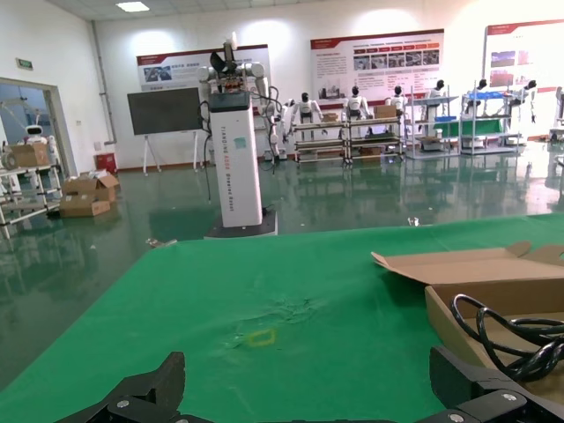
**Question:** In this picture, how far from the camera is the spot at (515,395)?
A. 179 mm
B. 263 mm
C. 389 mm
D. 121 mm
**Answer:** D

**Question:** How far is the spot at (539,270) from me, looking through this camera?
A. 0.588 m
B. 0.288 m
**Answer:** A

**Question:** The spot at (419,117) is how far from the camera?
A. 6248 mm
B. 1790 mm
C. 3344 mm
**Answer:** A

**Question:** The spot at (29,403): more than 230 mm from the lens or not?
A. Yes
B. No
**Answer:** A

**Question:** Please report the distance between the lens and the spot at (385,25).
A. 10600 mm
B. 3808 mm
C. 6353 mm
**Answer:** C

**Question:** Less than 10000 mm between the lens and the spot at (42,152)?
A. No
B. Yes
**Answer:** B

